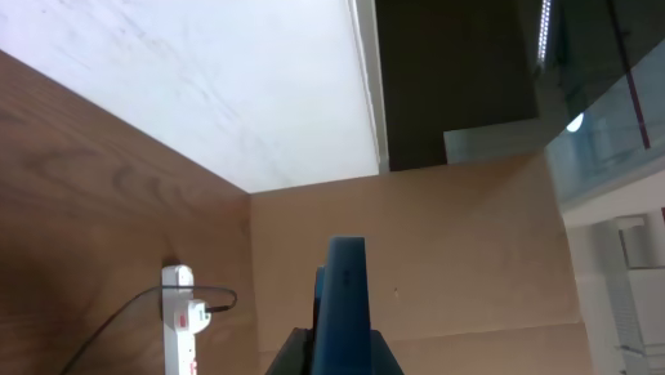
(1) Answer this for the image: the socket at (178, 344) closer to the camera than the spot at pixel (299, 250)? True or false?
Solution: true
(2) How far does the camera sit from the spot at pixel (299, 128)? Reply in plain English.
Solution: Roughly 70.6 cm.
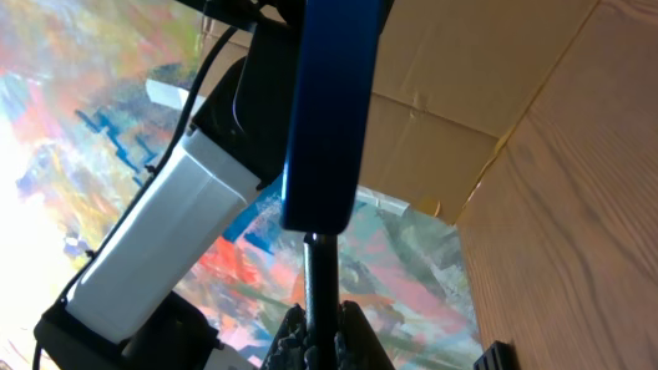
(3) How far does the camera sit from the spot at pixel (514, 176)? Reply in plain English.
Solution: Roughly 68.5 cm.
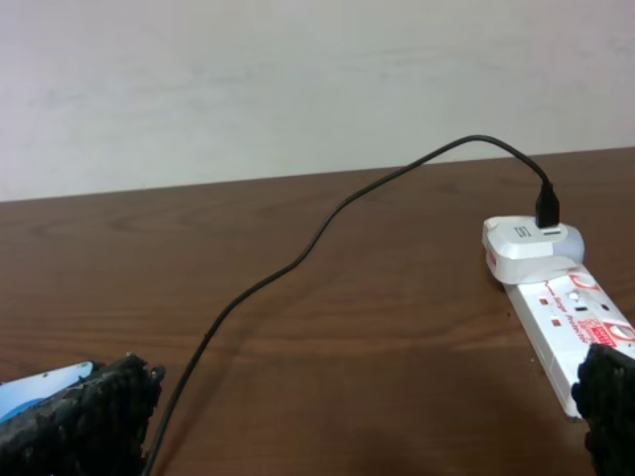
(4) How far does the camera sit from the socket at (584, 317)? Reply in plain English.
Solution: Roughly 28.0 cm.
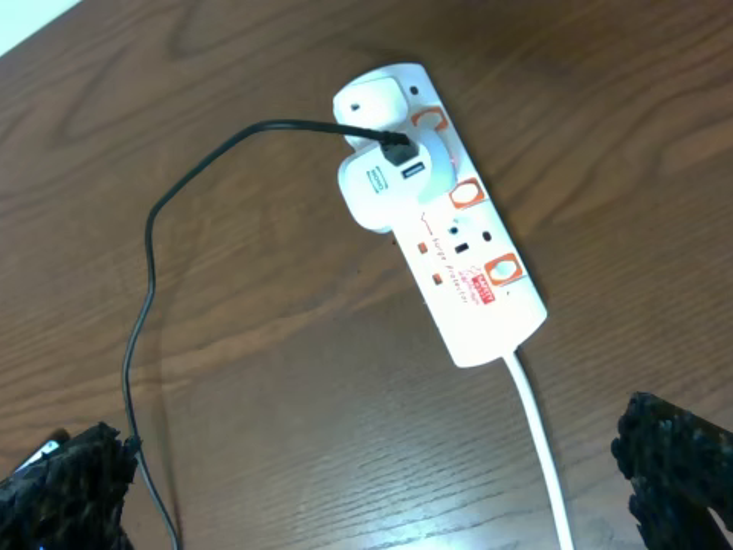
(5) How far does the camera sit from the spot at pixel (26, 404)? Reply in plain English.
Solution: Roughly 42.4 cm.
